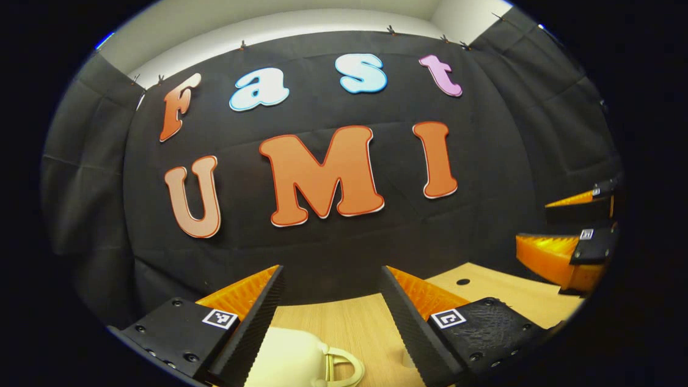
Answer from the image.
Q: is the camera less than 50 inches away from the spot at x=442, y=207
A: yes
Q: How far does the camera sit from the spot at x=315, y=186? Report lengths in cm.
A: Maybe 56.5 centimeters.
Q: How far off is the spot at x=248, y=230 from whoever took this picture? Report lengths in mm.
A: About 557 millimeters from the camera.
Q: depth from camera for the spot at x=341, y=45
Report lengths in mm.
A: Its depth is about 582 millimeters.
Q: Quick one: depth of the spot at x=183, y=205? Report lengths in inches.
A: Around 20.8 inches.
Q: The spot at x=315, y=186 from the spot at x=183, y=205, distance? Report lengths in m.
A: roughly 0.497 meters
